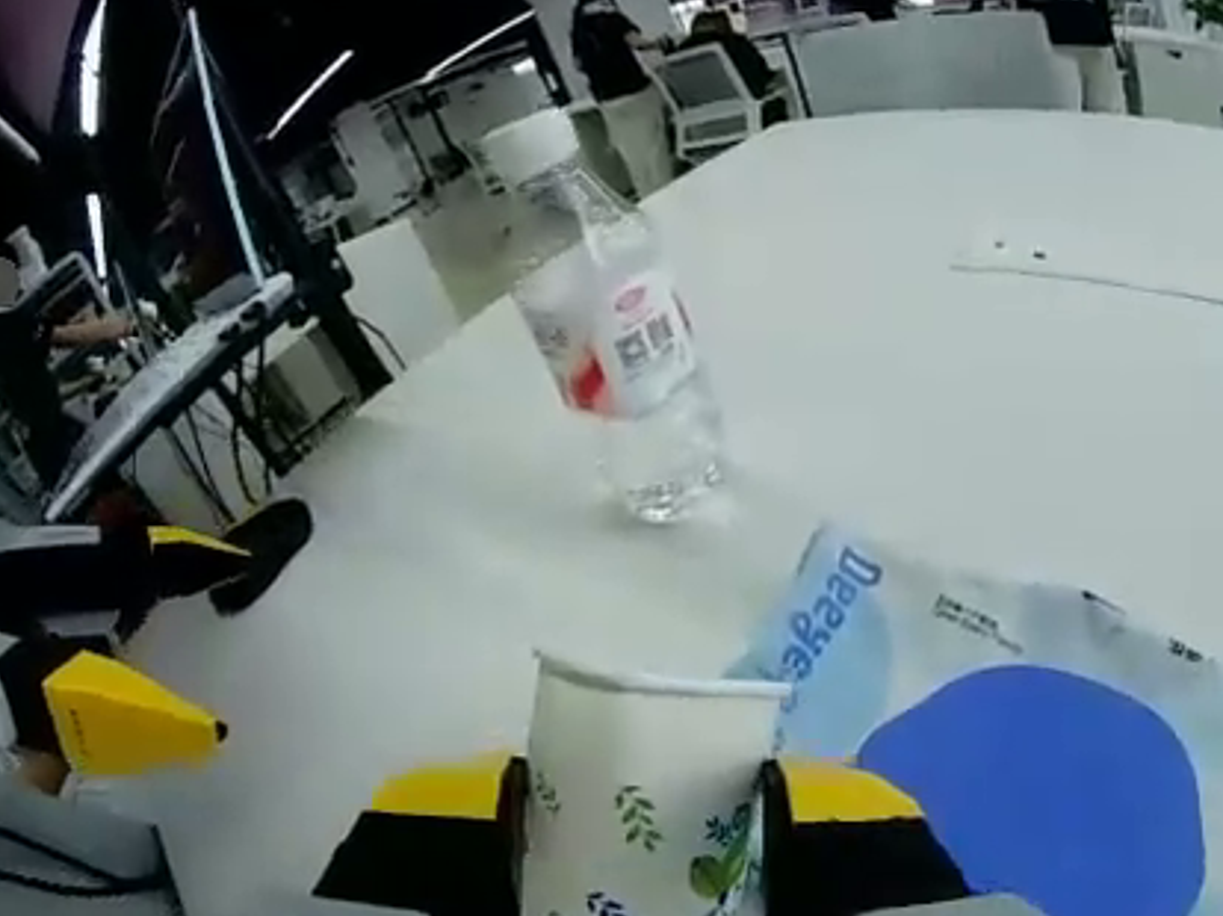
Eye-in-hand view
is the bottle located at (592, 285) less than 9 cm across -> yes
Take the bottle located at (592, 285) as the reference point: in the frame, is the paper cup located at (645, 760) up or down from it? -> down
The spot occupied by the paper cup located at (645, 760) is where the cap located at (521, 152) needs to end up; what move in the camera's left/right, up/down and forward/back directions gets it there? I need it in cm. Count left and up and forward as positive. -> [-4.1, -16.3, -8.9]
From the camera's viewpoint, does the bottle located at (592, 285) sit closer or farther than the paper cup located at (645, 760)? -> farther
